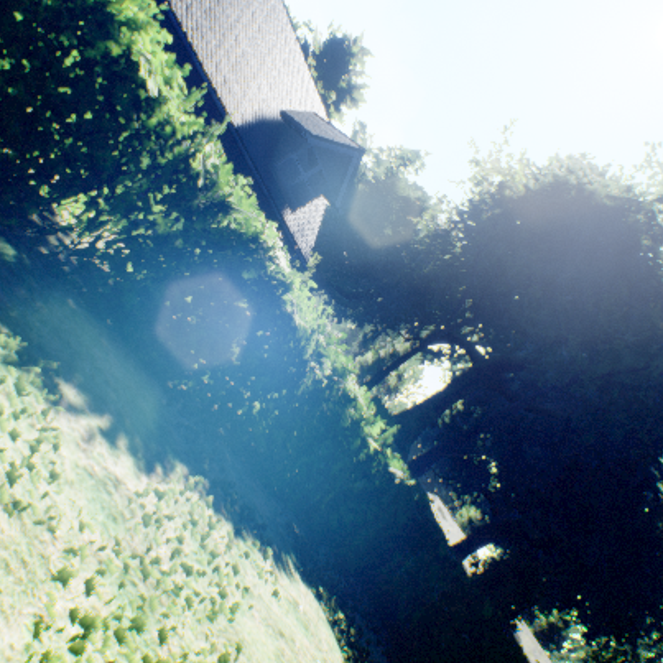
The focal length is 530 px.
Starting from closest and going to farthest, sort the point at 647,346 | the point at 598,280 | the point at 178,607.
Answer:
the point at 178,607 → the point at 647,346 → the point at 598,280

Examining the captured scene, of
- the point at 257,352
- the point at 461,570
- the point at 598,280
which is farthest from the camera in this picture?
the point at 598,280

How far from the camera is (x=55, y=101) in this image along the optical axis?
4.56 m

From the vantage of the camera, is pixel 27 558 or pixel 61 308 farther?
pixel 61 308

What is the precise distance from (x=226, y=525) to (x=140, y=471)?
72.2 inches

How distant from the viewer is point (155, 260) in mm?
6125

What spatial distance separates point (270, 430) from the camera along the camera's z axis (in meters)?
9.00

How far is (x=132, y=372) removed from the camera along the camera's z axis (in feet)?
20.7

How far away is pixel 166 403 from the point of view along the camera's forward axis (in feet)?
22.5

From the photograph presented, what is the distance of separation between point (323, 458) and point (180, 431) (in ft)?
13.5

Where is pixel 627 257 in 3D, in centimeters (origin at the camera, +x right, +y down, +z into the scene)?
(1859, -488, 3371)

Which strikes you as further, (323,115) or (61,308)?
(323,115)

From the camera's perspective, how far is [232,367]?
8051mm

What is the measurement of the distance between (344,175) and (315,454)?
11100 mm

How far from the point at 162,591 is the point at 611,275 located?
34830 mm

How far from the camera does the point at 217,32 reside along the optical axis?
14193 mm

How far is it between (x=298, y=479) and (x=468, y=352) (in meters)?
39.6

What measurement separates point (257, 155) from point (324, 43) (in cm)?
4095

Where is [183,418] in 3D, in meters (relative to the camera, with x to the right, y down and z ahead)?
(-2.01, 1.13, 7.26)

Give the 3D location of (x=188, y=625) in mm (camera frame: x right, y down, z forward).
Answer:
(-1179, 2350, 4620)

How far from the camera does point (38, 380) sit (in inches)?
159

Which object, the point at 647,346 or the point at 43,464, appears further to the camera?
the point at 647,346

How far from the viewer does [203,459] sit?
6.95 metres
